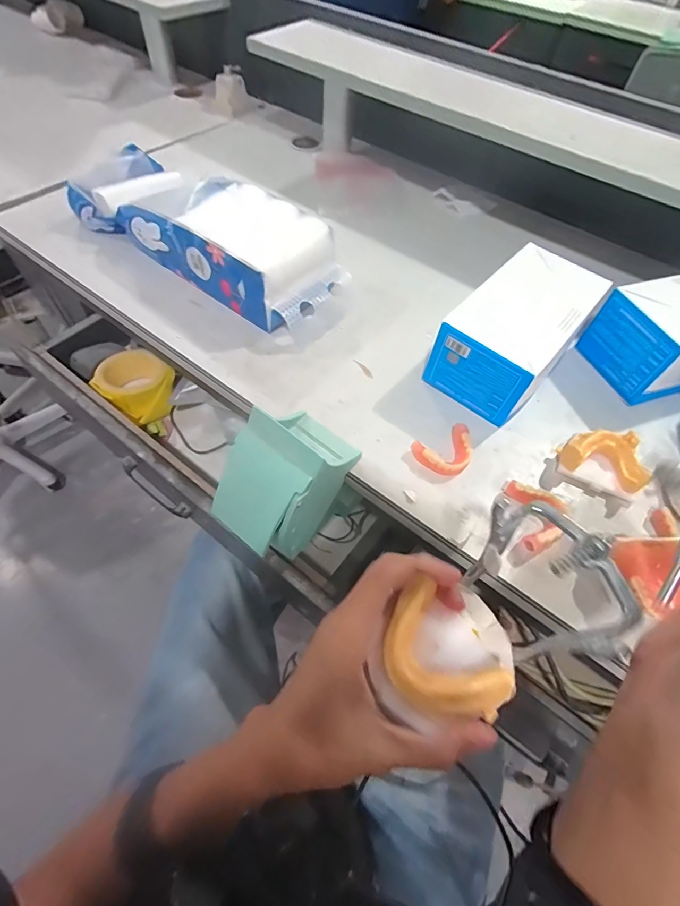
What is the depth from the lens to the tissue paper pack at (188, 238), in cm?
52.5
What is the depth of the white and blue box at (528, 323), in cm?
44.0
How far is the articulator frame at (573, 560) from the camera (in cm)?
22.4
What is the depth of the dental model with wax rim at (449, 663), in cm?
21.9
